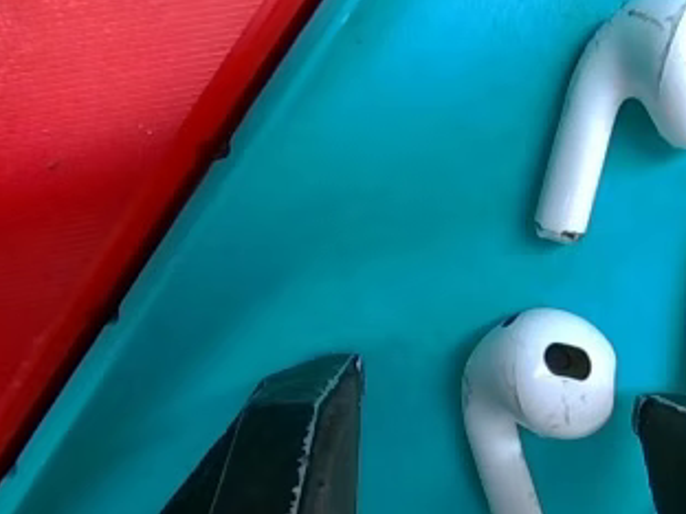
I'm wondering how far the spot at pixel (174, 504) is from the spot at pixel (654, 453). Measure in metres. Round it. Leave out the unit. 0.05
Camera distance of the spot at pixel (612, 326) in metres? Round it. Leave out the unit. 0.11
How long would a straight line from the spot at pixel (399, 69) to the spot at pixel (612, 326) be in metres? Round it. Leave out the unit. 0.04
Find the depth of the spot at pixel (174, 504). Measure in metres. Round it. Leave out the unit. 0.07
I'm wondering how far the spot at pixel (509, 231) is from the spot at pixel (438, 501). Measure in metres. Round it. Leave out the unit. 0.04
